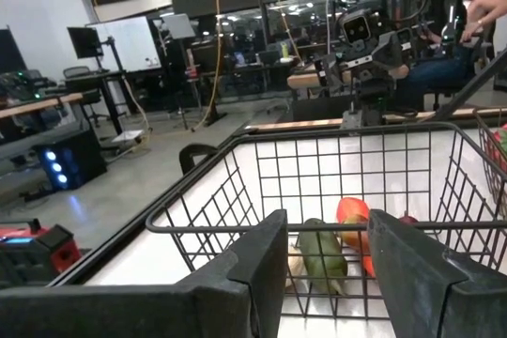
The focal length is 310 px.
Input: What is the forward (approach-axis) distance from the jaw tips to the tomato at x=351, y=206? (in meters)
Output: Approximately 0.243 meters
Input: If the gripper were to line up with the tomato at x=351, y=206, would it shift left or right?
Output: Right
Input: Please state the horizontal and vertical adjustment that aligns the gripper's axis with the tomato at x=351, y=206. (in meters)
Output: 0.053 meters right; 0.113 meters down
